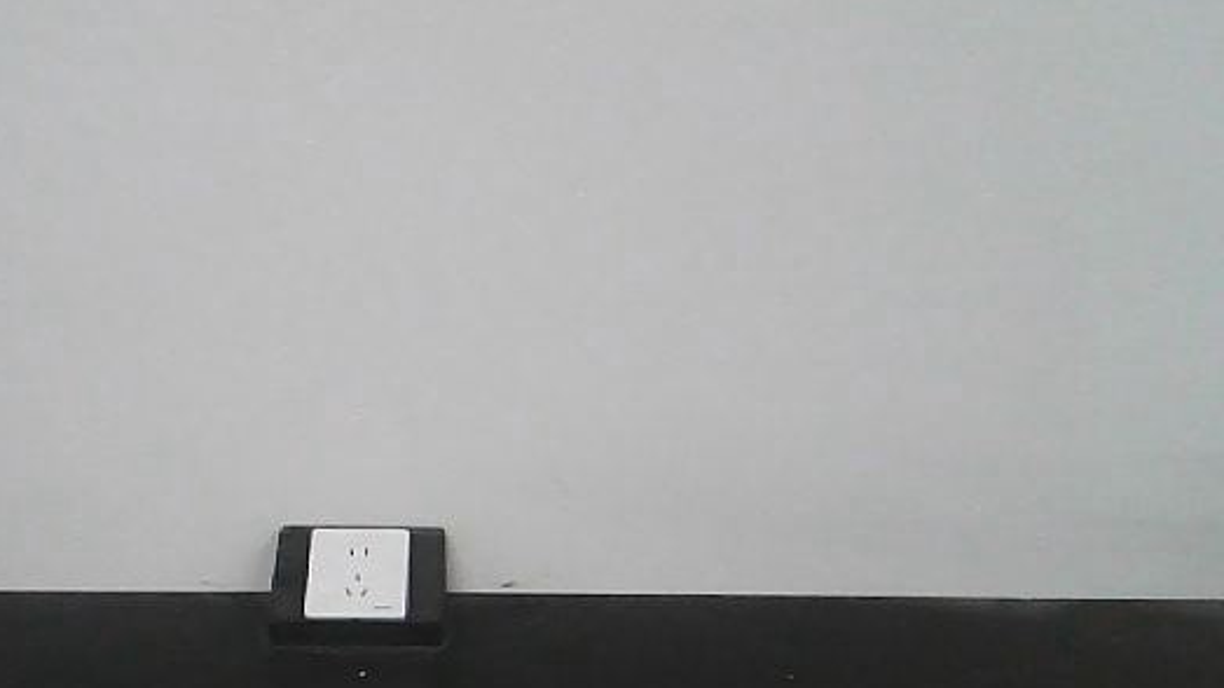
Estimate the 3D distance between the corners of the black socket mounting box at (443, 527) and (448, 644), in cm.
10.8
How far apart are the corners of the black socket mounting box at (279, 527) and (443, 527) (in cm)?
14.5
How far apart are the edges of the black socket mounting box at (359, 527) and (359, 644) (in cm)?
10.5
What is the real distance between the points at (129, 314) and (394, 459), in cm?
24.9
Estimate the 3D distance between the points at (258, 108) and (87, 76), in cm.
13.0
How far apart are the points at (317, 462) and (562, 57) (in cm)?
38.5
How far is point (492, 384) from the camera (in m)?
0.973
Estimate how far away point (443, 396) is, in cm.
97.2
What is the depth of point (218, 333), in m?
0.948
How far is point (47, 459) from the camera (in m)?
1.005
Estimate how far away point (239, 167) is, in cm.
89.6
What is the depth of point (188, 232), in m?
0.917
